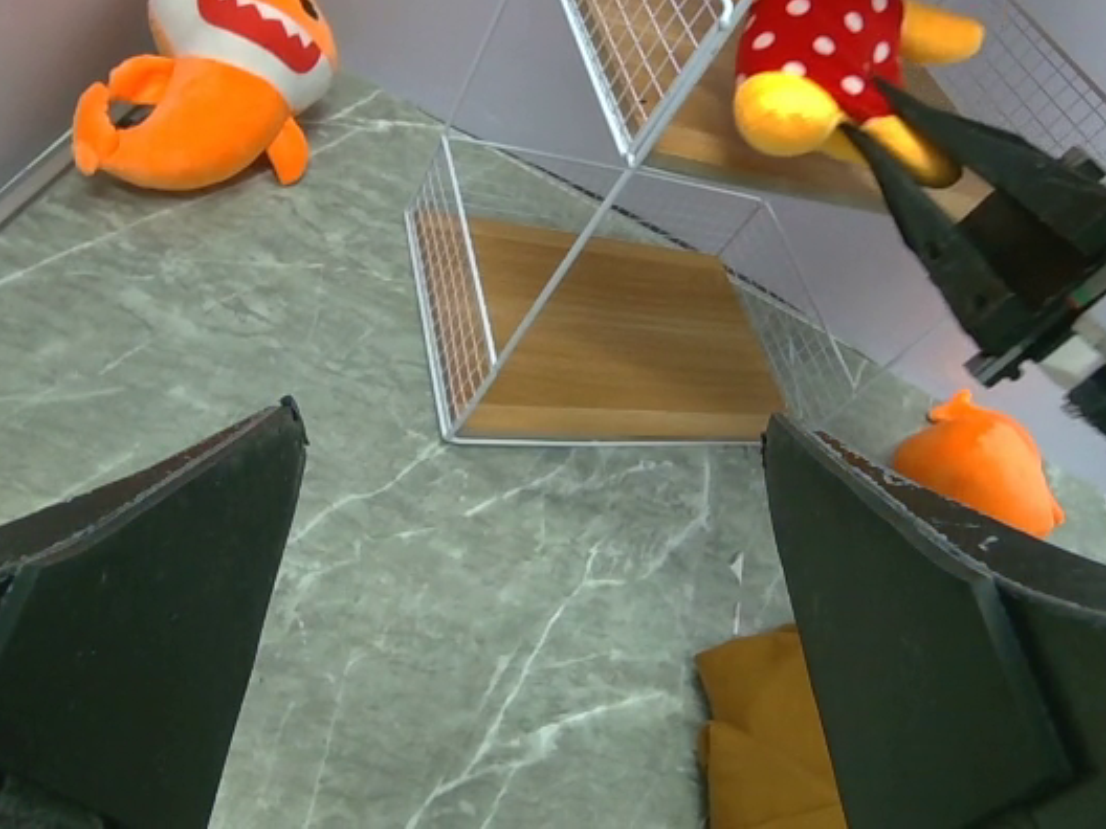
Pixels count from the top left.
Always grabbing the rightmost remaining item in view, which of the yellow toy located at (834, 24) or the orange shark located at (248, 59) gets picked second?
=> the orange shark
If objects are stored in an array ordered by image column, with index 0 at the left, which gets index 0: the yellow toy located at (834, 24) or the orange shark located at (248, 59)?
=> the orange shark
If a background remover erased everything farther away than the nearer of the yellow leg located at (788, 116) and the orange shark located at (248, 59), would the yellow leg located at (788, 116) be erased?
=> no
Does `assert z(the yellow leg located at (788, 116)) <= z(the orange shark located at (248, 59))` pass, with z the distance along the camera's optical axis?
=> yes
